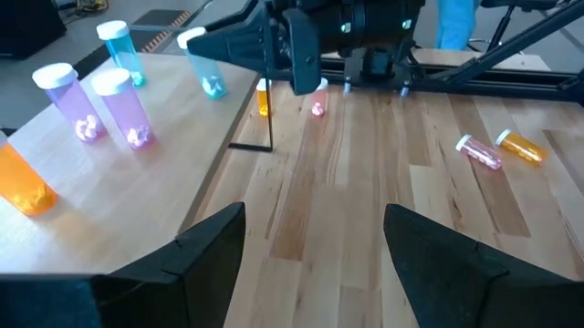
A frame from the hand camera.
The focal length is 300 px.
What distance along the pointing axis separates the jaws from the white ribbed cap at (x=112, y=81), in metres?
0.121 metres

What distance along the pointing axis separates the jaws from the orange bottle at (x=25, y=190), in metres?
0.080 metres

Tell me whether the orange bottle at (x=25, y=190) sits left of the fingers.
yes

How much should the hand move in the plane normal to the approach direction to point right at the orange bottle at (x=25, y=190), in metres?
0.189 metres to the left, 0.026 metres down

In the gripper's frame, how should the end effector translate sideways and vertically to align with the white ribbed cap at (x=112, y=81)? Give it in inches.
5.5 inches to the left, 1.6 inches up

